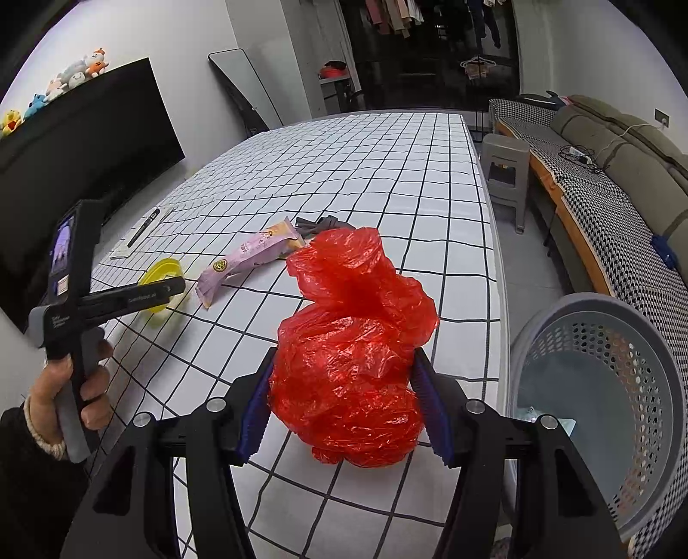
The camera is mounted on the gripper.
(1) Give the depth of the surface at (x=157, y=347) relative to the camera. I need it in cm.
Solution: roughly 22.6cm
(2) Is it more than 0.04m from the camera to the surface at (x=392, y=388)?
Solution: yes
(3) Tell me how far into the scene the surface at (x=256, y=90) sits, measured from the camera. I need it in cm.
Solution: roughly 172.7cm
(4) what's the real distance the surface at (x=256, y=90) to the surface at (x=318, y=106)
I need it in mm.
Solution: roughly 618mm
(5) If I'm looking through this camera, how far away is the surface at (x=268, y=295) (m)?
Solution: roughly 0.244m
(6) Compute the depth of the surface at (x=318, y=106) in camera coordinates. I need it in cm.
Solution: roughly 201.8cm
